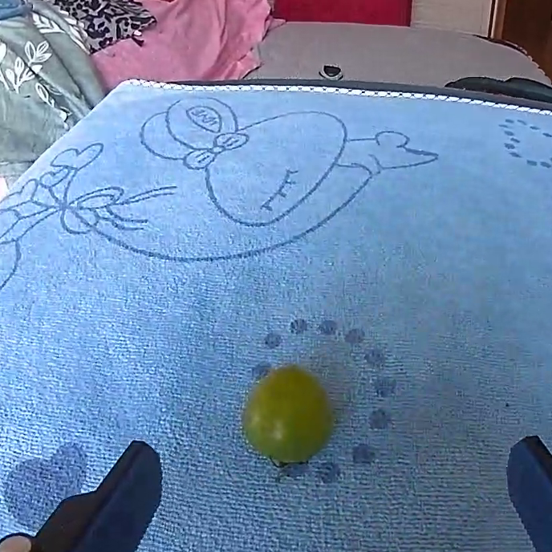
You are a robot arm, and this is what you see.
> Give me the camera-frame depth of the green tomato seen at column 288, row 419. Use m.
0.143 m
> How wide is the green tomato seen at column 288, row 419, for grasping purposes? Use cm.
2.8 cm
